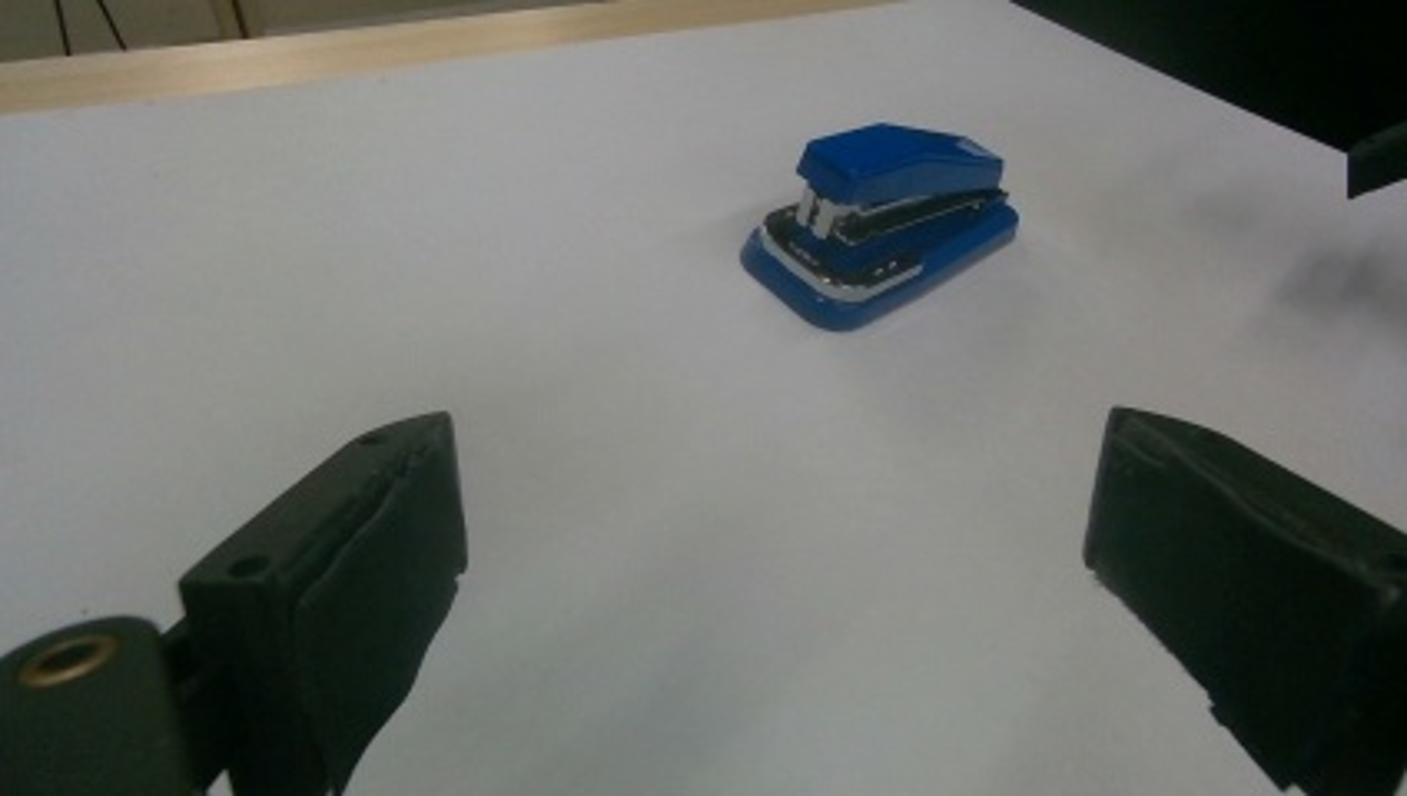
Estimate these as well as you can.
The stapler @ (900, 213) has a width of 6.9 cm.
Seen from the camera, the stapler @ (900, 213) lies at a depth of 27.5 cm.
